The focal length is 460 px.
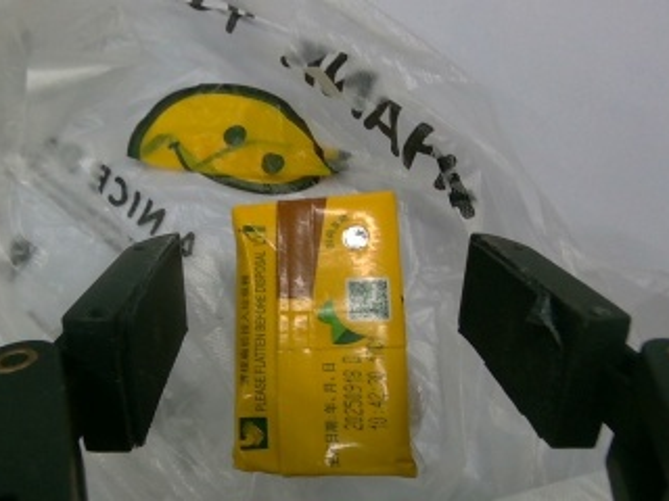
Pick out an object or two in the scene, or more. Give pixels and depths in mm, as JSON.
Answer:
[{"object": "small yellow drink carton", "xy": [323, 353], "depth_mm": 103}]

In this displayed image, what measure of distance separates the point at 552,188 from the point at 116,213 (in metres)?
0.21

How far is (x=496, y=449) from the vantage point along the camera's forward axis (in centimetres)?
19.3

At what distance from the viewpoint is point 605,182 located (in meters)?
0.22

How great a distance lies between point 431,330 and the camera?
0.20 metres

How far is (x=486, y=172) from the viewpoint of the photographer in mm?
201

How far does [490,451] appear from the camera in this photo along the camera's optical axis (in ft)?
0.63

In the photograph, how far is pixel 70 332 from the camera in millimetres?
65

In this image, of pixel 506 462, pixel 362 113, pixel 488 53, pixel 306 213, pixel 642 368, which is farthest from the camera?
pixel 488 53

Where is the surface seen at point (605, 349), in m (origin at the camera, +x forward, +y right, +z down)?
(0.073, 0.041, 0.015)

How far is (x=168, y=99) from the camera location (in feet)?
0.78

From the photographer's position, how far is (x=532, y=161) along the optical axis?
225 mm

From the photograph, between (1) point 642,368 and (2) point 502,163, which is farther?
(2) point 502,163

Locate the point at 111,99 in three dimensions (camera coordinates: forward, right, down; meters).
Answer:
(0.232, -0.118, -0.081)

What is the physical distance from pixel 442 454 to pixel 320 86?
175 mm

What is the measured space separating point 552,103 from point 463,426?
0.16m

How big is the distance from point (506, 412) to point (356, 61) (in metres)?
0.16

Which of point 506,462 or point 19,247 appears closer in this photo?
point 506,462
